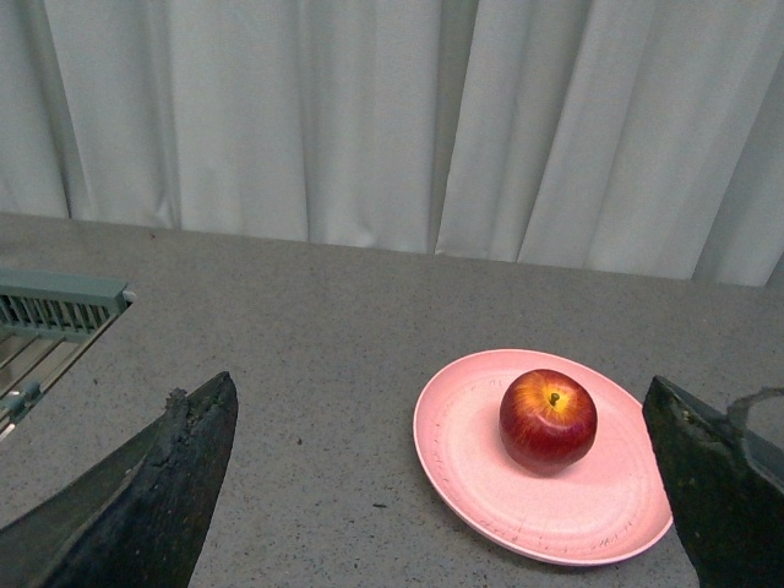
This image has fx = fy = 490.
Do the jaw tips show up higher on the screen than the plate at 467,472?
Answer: yes
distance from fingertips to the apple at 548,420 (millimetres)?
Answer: approximately 310 millimetres
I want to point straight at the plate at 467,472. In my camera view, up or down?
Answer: down
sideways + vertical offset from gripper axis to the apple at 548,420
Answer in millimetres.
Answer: 113 millimetres right, 204 millimetres down
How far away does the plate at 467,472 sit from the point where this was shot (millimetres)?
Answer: approximately 413 millimetres
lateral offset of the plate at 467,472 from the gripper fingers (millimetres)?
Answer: 54 millimetres right
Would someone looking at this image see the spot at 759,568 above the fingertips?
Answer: no
